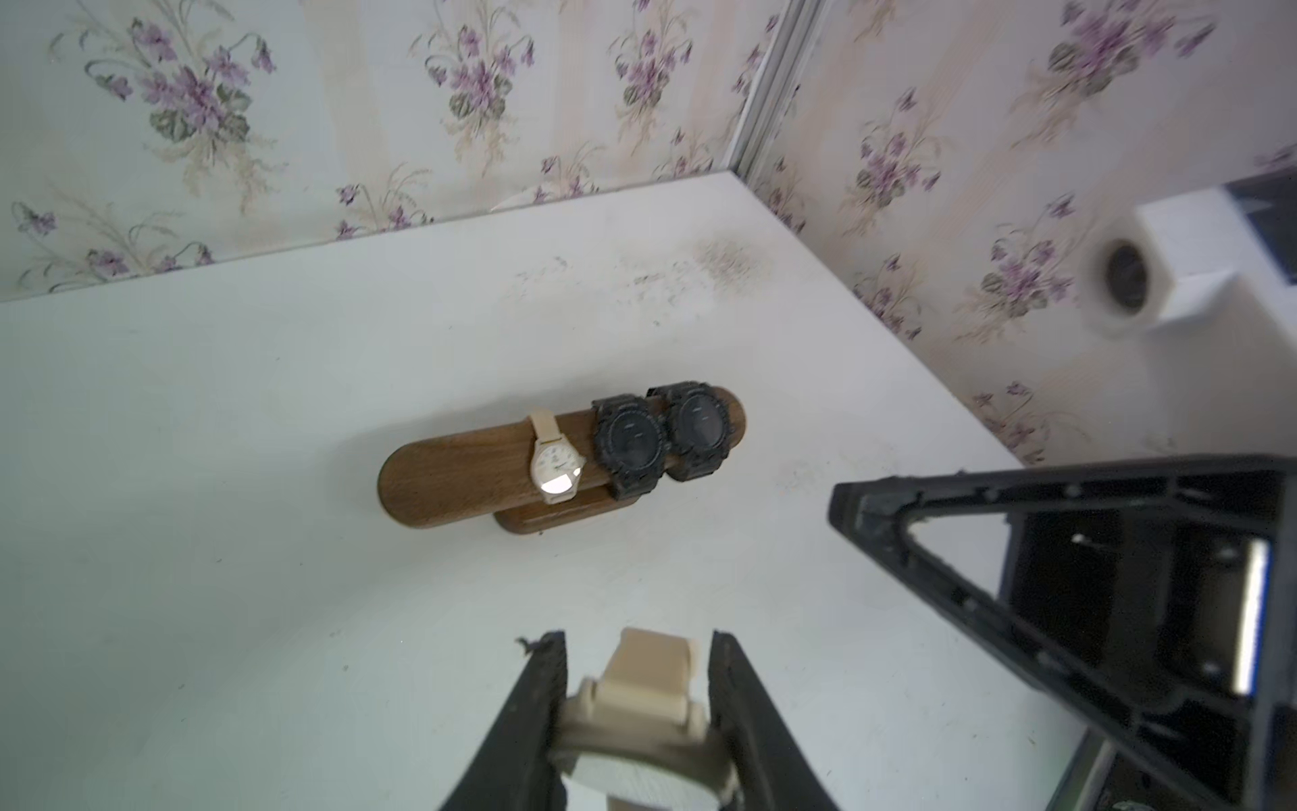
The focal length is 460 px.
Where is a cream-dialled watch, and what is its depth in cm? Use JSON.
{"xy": [556, 460], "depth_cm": 28.8}
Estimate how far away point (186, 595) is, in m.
0.283
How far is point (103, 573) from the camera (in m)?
0.280
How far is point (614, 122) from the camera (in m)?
0.595
